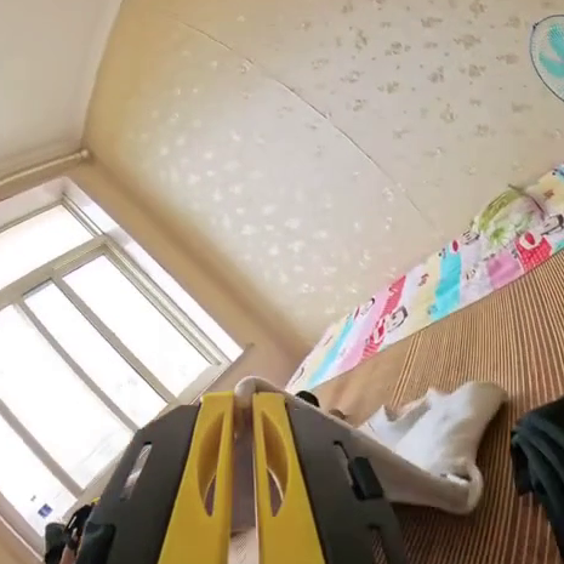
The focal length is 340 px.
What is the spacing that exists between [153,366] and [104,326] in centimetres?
40.2

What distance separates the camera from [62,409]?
1.492m

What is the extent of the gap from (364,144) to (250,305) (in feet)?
4.123

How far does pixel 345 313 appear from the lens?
2.006 m

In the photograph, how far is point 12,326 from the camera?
5.383 feet

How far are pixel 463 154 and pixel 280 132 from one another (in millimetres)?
878

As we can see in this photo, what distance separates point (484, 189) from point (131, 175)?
221.2 centimetres

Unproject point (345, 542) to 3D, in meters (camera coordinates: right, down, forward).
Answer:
(0.015, 0.053, 0.057)

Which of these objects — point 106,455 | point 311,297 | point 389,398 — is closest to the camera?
point 389,398

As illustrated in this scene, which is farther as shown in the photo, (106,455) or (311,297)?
(311,297)

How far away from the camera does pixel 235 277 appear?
2.323 metres

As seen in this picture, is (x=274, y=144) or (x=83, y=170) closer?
(x=274, y=144)

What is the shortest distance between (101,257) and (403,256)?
1977mm

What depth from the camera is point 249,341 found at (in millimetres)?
2194

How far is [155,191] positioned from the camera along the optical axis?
2360 mm

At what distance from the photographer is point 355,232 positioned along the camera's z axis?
1.805 m

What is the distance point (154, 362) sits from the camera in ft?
6.485

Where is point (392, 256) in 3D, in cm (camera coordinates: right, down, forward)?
(55.7, -14.9, 175.2)

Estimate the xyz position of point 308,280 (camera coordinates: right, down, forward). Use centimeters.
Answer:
(15.7, -1.0, 206.7)

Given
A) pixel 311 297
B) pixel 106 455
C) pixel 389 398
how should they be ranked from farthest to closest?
pixel 311 297, pixel 106 455, pixel 389 398

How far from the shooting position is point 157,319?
219.8 centimetres

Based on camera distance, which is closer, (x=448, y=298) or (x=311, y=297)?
(x=448, y=298)

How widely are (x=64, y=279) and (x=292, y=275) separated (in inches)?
58.64
